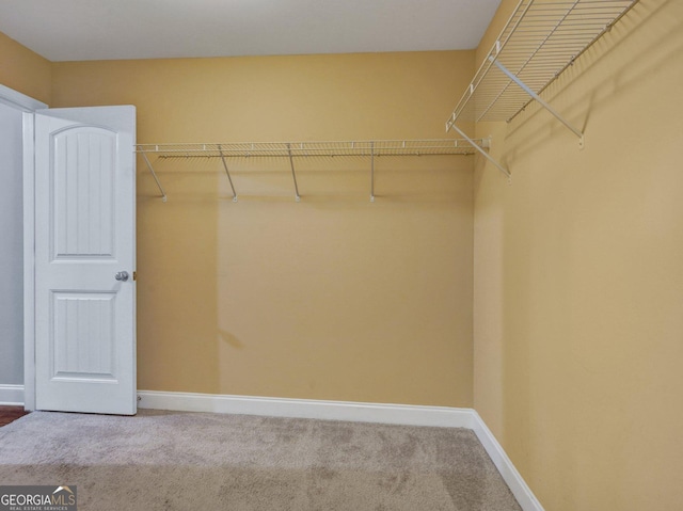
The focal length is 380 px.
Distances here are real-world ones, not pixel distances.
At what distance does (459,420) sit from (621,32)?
7.03 feet

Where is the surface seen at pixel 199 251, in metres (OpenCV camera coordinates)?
(-0.97, -0.03, 2.56)

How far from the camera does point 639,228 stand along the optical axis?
993mm

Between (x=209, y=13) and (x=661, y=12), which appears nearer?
(x=661, y=12)

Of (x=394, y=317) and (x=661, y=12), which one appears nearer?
(x=661, y=12)

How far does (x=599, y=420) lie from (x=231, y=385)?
6.94 ft

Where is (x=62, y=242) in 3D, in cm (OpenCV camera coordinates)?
(-188, -9, 253)

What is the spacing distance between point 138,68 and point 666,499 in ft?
10.9

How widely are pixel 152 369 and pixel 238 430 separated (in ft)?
2.60

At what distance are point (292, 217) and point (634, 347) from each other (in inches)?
75.5

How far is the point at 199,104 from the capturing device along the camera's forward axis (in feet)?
8.32

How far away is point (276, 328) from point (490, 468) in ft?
4.82

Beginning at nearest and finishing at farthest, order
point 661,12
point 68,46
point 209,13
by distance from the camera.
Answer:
point 661,12
point 209,13
point 68,46

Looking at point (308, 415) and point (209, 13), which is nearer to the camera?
point (209, 13)

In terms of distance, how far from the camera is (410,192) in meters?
2.42

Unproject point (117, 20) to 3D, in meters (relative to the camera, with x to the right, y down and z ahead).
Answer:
(-1.27, -1.33, 2.13)

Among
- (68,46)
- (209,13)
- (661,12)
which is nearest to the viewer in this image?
(661,12)

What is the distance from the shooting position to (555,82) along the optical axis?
1418 mm

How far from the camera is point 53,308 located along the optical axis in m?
2.54

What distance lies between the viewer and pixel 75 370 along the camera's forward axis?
8.27 feet

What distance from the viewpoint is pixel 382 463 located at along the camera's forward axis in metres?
1.99

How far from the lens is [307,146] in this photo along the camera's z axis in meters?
2.48

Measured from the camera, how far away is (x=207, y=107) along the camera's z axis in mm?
2531
